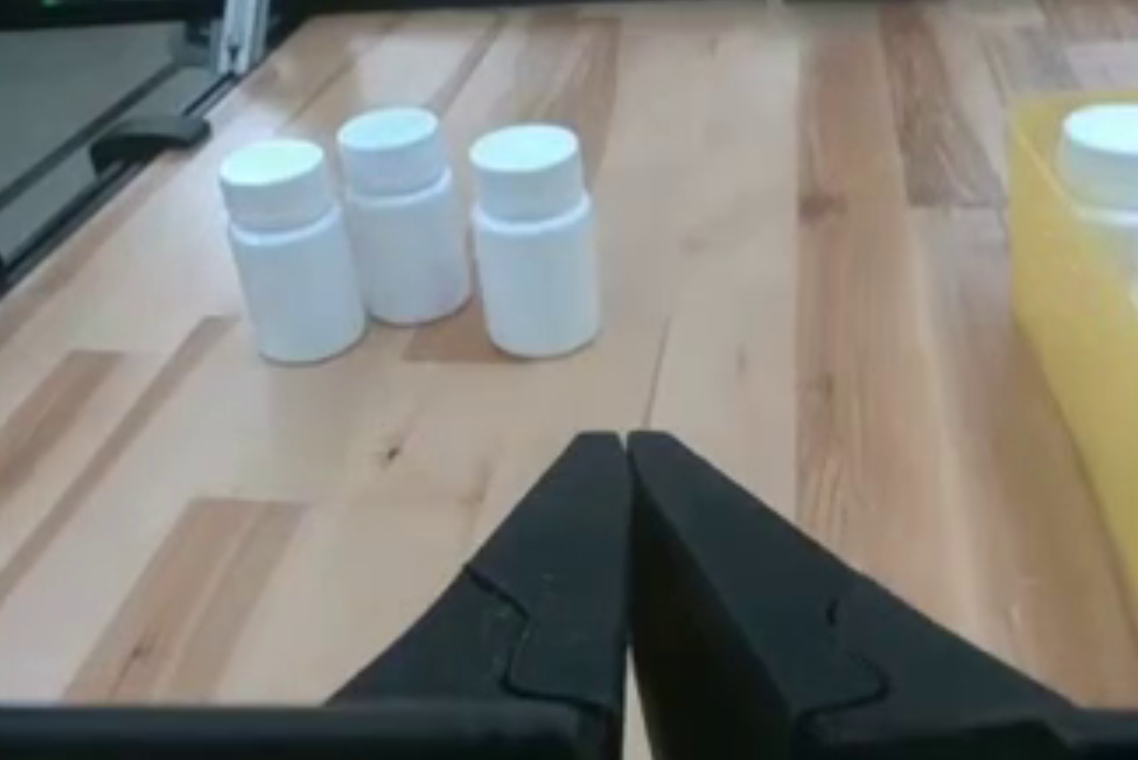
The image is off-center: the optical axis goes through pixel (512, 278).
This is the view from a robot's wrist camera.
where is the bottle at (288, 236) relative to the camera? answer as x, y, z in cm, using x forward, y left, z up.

(37.5, 7.7, 1.4)

